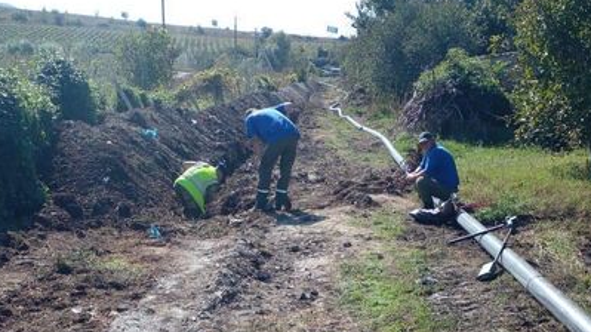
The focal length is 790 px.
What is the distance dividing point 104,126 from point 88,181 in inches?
140

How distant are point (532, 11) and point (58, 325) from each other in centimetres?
948

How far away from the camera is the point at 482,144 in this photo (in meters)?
18.7

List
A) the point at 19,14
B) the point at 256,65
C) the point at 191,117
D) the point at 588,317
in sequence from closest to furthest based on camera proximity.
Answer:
1. the point at 588,317
2. the point at 191,117
3. the point at 256,65
4. the point at 19,14

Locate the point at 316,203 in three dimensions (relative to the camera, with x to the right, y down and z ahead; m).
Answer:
(0.33, 0.60, 12.55)

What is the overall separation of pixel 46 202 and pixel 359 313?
626 centimetres

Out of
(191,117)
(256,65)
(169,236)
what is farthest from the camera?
(256,65)

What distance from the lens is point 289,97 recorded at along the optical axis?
34.1 meters

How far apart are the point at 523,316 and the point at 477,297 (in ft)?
2.26

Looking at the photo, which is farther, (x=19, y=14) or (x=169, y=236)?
(x=19, y=14)

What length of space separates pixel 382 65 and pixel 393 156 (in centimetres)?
1502

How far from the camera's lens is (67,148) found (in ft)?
44.8

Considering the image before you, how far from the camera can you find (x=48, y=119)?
14269mm

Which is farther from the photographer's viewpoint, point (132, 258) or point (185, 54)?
point (185, 54)

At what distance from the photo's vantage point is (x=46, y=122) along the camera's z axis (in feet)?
46.5

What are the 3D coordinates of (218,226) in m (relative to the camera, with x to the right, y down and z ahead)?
(-1.08, 0.84, 11.19)

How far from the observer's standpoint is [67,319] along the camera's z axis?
7.04 metres

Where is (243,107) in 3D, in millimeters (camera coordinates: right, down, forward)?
(-1733, -1957, 26780)

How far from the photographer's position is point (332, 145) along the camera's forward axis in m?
20.7

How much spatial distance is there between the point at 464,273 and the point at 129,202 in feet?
19.3

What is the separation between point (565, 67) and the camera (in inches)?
490

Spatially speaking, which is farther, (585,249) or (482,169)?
(482,169)

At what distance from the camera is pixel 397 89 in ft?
101
